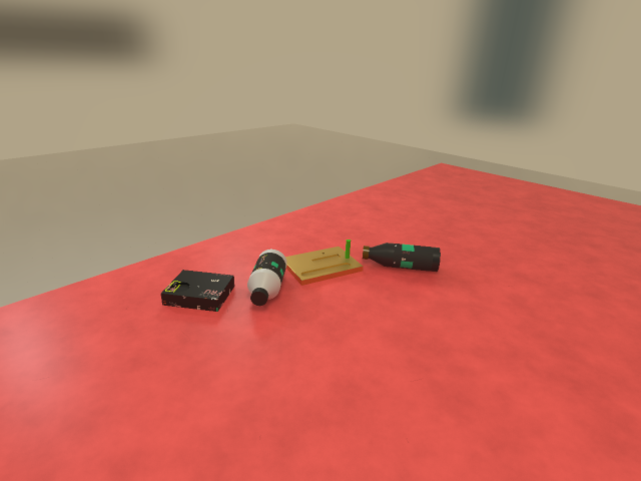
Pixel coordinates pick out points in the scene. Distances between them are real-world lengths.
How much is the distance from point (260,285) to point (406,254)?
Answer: Around 0.324 m.
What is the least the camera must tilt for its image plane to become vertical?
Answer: Around 25 deg.
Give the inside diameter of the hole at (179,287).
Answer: Around 0.036 m.
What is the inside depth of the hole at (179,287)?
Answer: Around 0.005 m.
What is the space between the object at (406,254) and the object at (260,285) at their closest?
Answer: Around 0.169 m.
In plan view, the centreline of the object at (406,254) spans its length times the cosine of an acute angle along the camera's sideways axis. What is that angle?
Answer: Around 9 deg.
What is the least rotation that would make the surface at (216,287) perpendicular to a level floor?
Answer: Around 89 deg.
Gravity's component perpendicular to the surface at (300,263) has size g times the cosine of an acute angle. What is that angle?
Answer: Around 0 deg.
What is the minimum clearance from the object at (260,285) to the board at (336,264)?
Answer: Around 0.015 m.
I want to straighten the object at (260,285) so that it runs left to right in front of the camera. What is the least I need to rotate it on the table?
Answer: Around 86 deg.
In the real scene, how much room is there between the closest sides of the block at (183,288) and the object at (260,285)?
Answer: Around 0.036 m.
